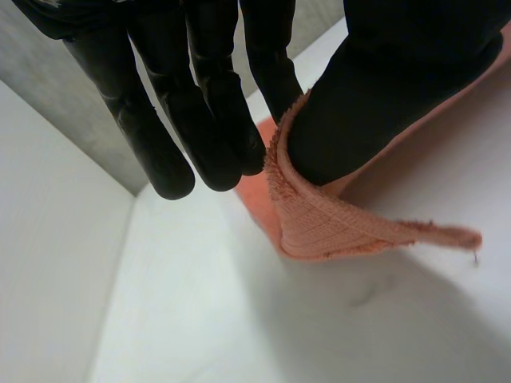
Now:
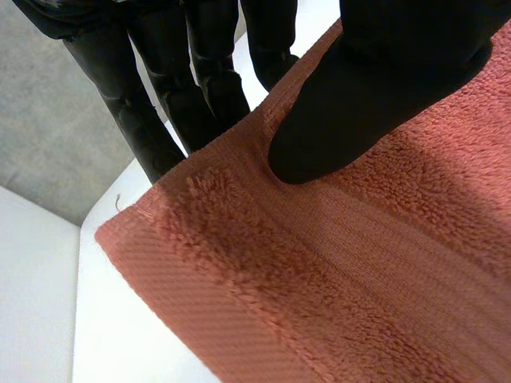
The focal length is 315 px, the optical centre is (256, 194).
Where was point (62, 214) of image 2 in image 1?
[124, 183]
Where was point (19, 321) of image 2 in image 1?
[74, 261]
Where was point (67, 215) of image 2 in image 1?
[127, 184]
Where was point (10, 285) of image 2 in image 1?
[73, 231]
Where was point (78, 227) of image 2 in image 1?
[134, 197]
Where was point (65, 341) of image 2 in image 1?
[105, 286]
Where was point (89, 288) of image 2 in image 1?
[133, 248]
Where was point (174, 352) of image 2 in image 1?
[188, 310]
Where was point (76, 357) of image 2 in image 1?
[111, 301]
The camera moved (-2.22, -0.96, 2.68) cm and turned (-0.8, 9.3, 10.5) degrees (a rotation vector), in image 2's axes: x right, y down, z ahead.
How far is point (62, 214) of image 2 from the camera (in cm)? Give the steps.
Same point in image 1: (124, 183)
Lens distortion: small
Corrected for the turn = (124, 183) rotated by (0.8, -9.3, -10.5) degrees = (59, 209)
Disparity in y = 209 - 214 = -5 px, too small to triangulate
Estimated depth ≈ 61.3 cm
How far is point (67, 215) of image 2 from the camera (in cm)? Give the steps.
Same point in image 1: (127, 184)
Lens distortion: small
Corrected for the turn = (127, 184) rotated by (0.8, -9.3, -10.5) degrees = (63, 209)
Disparity in y = 209 - 215 = -6 px, too small to triangulate
Estimated depth ≈ 61.8 cm
